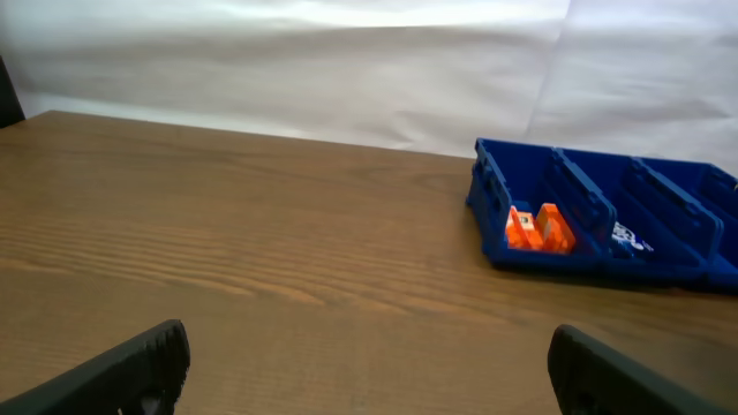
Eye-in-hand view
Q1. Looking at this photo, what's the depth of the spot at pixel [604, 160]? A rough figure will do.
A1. 46 centimeters

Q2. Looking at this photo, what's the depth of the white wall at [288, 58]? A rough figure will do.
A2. 54 centimeters

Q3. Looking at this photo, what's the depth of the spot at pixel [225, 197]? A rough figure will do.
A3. 45 centimeters

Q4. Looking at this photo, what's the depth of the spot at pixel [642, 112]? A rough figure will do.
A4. 54 centimeters

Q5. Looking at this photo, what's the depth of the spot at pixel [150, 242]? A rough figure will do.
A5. 37 centimeters

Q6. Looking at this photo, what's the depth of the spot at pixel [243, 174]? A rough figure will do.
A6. 50 centimeters

